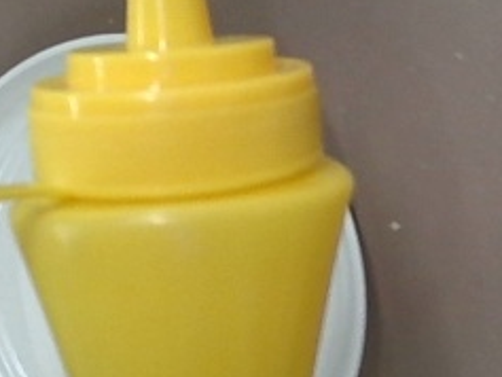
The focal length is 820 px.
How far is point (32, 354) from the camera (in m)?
0.362
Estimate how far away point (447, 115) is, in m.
0.301
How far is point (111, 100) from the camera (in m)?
0.101
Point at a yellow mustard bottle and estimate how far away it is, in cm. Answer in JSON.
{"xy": [181, 261], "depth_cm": 9.6}
